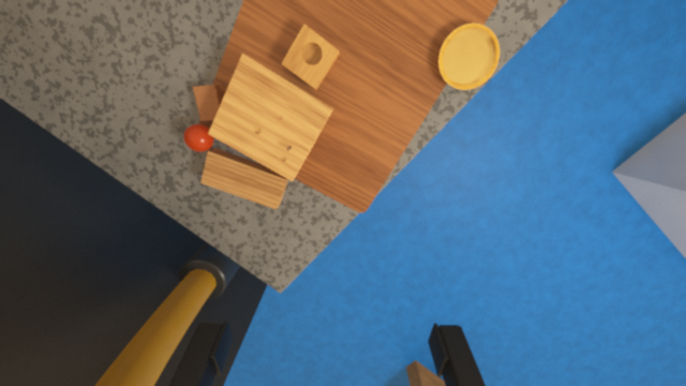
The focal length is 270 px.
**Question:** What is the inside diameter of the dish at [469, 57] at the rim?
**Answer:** Around 3.3 inches

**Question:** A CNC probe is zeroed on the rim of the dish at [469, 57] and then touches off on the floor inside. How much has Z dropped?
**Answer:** Around 0.4 inches

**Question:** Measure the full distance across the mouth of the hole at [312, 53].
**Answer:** Around 1.1 inches

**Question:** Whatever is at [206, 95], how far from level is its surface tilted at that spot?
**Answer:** Around 0°

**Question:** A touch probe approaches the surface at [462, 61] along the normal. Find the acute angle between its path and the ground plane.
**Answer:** Around 90°

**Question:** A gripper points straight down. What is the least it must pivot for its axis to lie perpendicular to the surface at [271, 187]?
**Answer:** Around 0°

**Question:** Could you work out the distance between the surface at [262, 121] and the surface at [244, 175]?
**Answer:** Around 3.8 inches

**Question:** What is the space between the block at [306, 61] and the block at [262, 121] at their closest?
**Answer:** Around 0.4 inches

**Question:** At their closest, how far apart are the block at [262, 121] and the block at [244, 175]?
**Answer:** Around 0.4 inches

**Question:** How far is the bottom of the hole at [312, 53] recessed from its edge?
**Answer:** Around 0.6 inches

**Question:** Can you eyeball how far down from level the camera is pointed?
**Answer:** Around 71°

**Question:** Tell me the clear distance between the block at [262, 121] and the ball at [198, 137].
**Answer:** Around 0.3 inches

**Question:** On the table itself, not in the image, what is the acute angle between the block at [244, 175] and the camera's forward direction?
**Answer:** Around 71°

